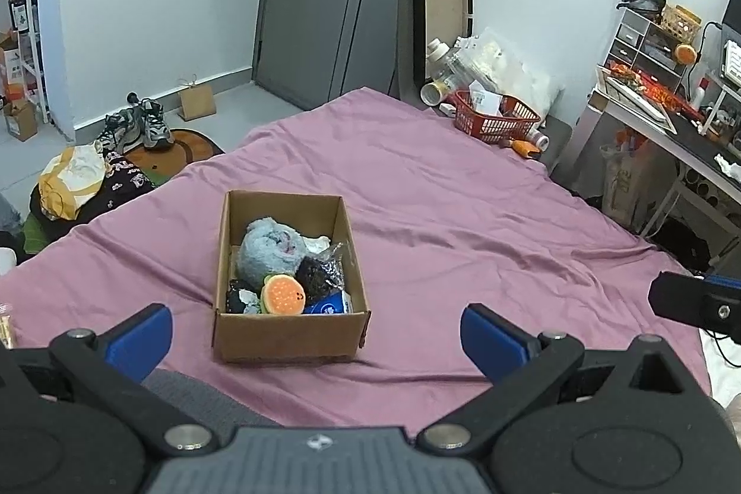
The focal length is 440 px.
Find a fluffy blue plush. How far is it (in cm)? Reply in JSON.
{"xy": [271, 249], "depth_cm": 50.1}
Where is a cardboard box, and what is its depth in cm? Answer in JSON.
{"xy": [241, 338], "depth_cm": 41.0}
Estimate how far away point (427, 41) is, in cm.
102.7
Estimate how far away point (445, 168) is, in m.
0.80
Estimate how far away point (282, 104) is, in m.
1.84
